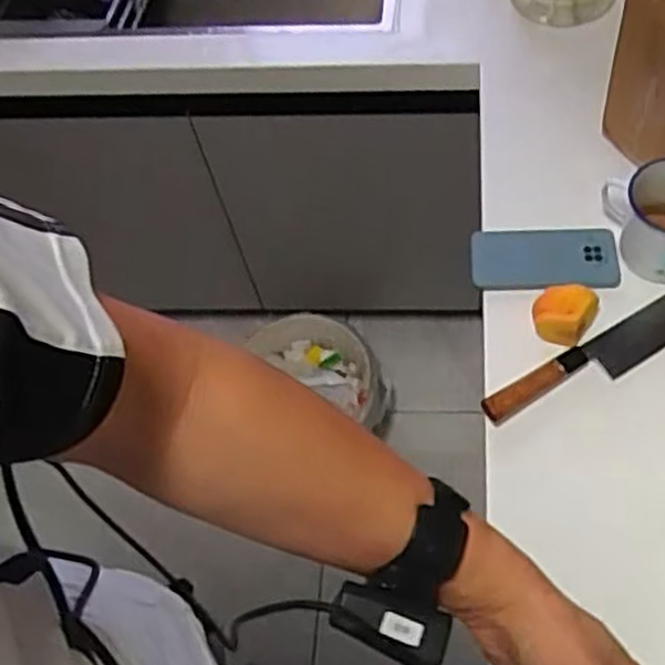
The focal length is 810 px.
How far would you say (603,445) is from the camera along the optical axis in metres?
0.807

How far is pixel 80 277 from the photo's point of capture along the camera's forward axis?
1.397 ft

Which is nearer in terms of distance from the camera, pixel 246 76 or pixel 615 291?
pixel 615 291

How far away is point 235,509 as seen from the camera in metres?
0.494

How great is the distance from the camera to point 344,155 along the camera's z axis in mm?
1304

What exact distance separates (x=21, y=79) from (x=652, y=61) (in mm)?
923

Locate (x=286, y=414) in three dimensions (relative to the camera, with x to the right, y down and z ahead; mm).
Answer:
(-25, 46, 477)

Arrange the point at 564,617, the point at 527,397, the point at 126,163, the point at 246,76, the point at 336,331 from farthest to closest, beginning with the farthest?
the point at 336,331
the point at 126,163
the point at 246,76
the point at 527,397
the point at 564,617

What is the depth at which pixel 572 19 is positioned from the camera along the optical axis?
1.100 meters

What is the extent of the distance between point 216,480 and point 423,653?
0.159 meters

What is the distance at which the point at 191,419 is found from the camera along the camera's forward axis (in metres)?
0.465

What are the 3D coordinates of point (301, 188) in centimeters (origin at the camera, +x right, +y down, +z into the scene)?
(-5.1, -24.5, 137.8)

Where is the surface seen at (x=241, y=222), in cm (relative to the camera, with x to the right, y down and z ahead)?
(-15.7, -19.5, 144.8)

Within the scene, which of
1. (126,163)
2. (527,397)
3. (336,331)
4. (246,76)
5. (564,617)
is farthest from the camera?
(336,331)

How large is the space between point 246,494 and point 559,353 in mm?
468

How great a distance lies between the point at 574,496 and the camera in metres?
0.801

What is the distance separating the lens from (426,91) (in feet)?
3.787

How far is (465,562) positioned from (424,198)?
0.930 metres

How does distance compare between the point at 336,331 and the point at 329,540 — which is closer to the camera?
the point at 329,540

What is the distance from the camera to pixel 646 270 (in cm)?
86.9

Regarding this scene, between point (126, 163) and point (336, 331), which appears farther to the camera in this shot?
point (336, 331)

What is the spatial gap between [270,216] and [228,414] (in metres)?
0.997

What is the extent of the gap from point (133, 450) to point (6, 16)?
1.003 meters
